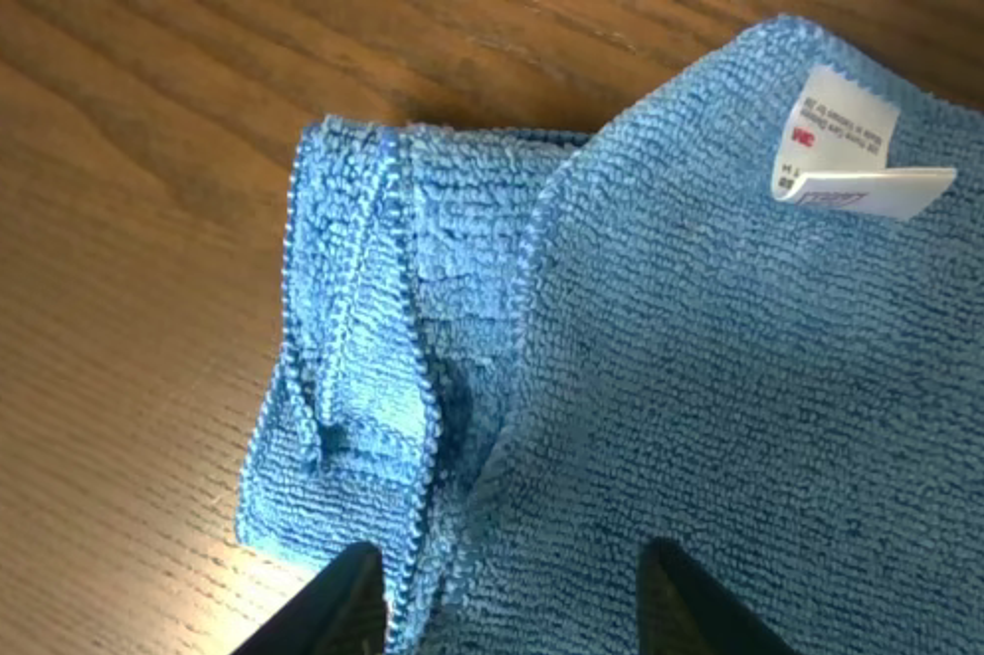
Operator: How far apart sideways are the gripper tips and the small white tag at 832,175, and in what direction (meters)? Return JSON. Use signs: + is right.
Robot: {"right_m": 0.055}
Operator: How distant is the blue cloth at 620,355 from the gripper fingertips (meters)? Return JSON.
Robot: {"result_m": 0.043}
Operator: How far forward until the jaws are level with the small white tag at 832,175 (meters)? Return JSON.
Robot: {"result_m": 0.039}
